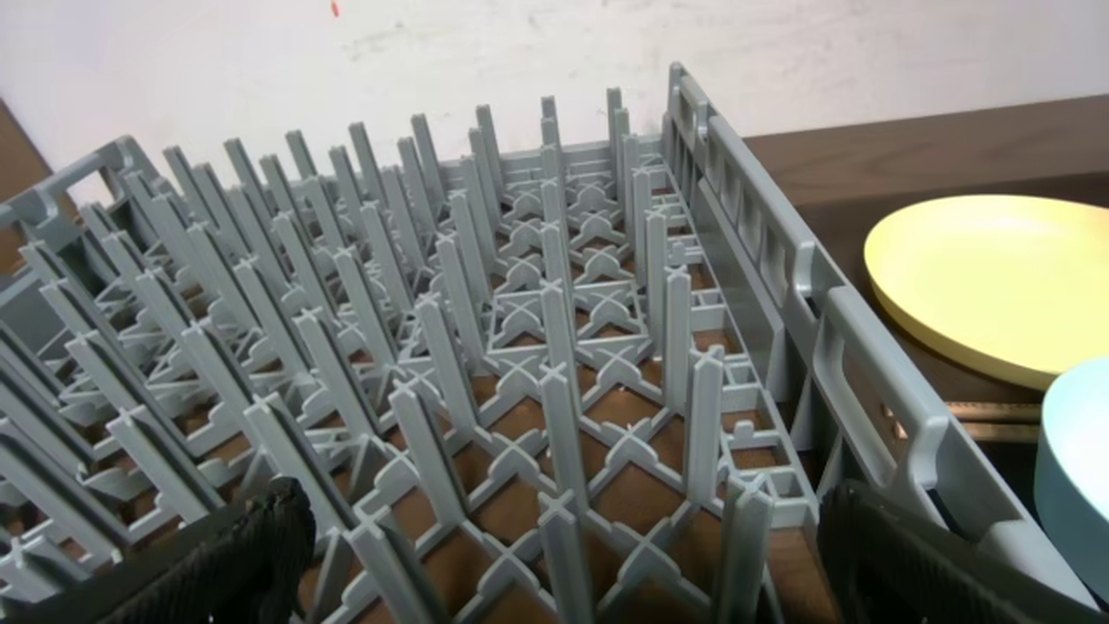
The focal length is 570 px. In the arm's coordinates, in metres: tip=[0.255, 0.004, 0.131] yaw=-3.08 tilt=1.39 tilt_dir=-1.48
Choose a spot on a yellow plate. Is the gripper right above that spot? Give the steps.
Yellow plate: at (1004, 276)
Spot straight below the gripper: below the image
Error right in the image ≈ 0.261 m
Error up in the image ≈ 0.235 m
Image right, in the arm's axes = (cos(yaw), sin(yaw)) = (cos(-3.08), sin(-3.08)) = (-0.998, -0.062)
Image up, in the arm's axes = (-sin(yaw), cos(yaw)) = (0.062, -0.998)
Move = error right × image right + error up × image up = 0.261 × (-0.998, -0.062) + 0.235 × (0.062, -0.998) = (-0.246, -0.251) m
New position = tip + move = (0.255, 0.004) + (-0.246, -0.251) = (0.009, -0.247) m
Length of the move = √((-0.246)² + (-0.251)²) = 0.351 m
Lined up (within 0.02 m)? 0.351 ≥ 0.02, so no
